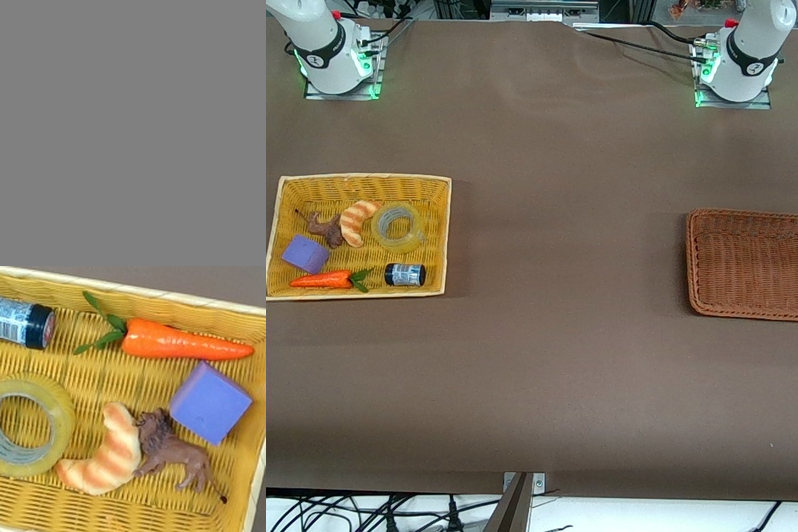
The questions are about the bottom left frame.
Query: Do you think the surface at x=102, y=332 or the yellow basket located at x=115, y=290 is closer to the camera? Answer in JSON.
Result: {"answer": "yellow basket located at x=115, y=290"}
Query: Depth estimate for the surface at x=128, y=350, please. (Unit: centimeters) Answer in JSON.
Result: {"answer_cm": 50.8}
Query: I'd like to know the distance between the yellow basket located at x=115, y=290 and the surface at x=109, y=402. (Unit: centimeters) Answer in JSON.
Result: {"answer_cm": 14.4}
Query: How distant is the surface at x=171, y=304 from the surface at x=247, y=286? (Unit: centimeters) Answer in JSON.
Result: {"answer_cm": 10.3}
